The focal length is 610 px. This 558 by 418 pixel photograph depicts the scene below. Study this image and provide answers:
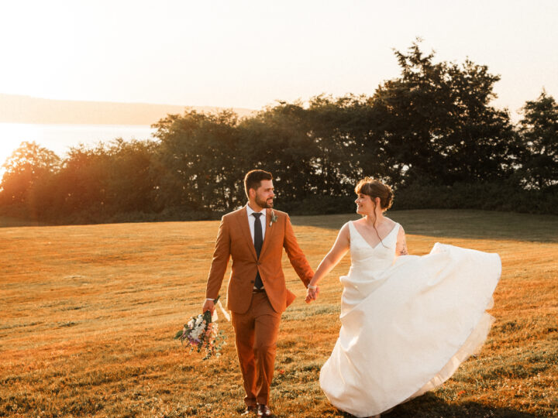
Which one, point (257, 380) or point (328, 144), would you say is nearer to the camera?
point (257, 380)

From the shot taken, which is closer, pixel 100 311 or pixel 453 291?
pixel 453 291

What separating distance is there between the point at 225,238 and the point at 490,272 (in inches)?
105

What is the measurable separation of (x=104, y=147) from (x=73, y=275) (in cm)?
3611

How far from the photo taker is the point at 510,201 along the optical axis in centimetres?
3836

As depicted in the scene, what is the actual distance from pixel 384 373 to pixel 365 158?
40127 mm

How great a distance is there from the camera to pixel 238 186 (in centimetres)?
4857

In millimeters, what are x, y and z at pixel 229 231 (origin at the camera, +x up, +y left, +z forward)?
(-232, 508, 6290)

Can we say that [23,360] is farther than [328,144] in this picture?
No

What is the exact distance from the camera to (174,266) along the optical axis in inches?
877

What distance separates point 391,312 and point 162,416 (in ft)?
9.73

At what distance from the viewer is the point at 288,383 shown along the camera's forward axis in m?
7.81

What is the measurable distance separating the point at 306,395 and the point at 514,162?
128ft

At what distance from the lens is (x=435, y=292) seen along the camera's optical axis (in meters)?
5.80

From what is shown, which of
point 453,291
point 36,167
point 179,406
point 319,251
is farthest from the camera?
point 36,167

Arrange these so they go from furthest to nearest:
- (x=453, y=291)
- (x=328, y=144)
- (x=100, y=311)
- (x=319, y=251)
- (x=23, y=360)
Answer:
(x=328, y=144) > (x=319, y=251) > (x=100, y=311) > (x=23, y=360) > (x=453, y=291)

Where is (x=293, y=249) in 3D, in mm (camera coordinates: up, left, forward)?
(-434, -155, 6549)

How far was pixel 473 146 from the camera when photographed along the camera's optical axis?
143 feet

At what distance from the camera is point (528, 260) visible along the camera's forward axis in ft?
56.3

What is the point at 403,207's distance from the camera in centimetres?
4229

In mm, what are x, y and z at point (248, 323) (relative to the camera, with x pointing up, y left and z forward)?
(-1180, 313, 6384)

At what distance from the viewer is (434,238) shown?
27.9 m

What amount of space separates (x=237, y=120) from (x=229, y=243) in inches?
1763
